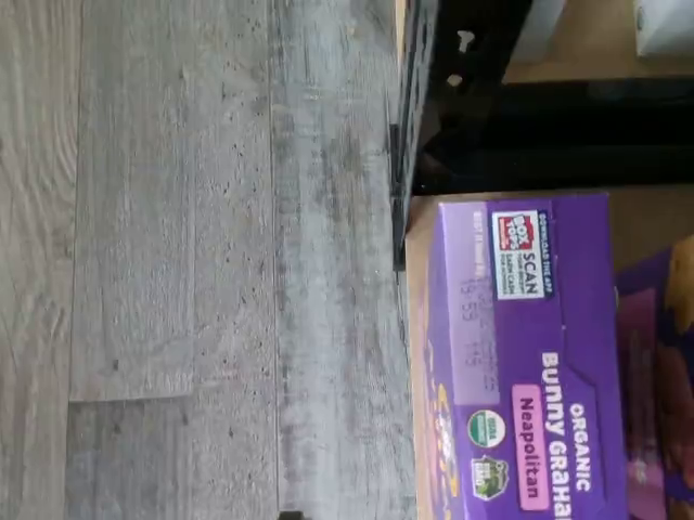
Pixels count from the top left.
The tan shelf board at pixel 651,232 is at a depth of 382 millimeters.
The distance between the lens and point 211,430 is 443 millimeters.
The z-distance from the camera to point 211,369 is 452 millimeters.
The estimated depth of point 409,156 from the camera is 292 millimeters.
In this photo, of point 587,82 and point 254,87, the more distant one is point 254,87.
